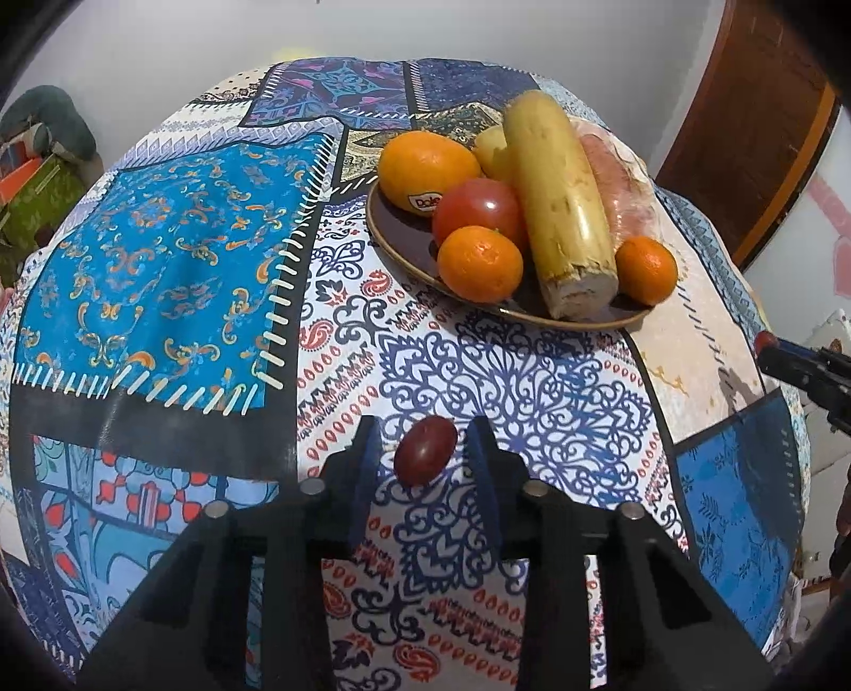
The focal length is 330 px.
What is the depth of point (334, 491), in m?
0.079
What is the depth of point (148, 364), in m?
0.109
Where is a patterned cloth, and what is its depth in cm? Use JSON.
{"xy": [160, 255], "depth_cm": 13.8}
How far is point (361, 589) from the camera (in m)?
0.089
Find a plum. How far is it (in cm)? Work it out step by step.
Pixel: (424, 449)
Opposite edges: (403, 435), (446, 466)
Apparent size = sqrt((446 - 403)**2 + (466 - 435)**2) = 53 px
Real size ~ 1.9 cm
Depth = focal length * real size / apparent size = 330 * 1.9 / 53 = 11.8 cm
